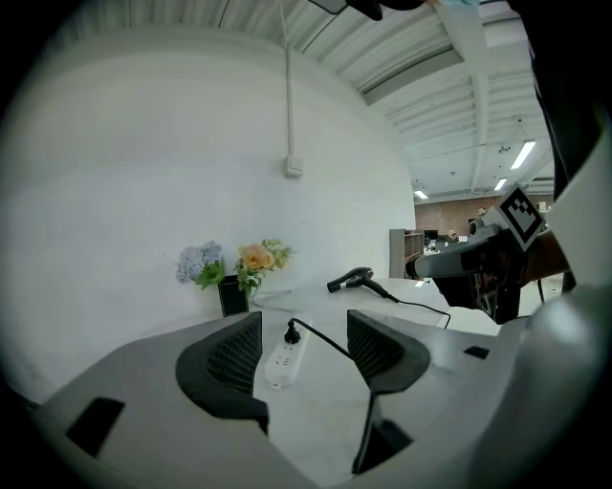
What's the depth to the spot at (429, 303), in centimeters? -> 42
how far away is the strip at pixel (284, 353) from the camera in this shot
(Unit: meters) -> 0.25
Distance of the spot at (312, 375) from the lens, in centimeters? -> 22
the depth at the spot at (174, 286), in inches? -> 16
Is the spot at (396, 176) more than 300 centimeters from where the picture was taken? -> No.
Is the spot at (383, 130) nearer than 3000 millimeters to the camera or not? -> Yes.
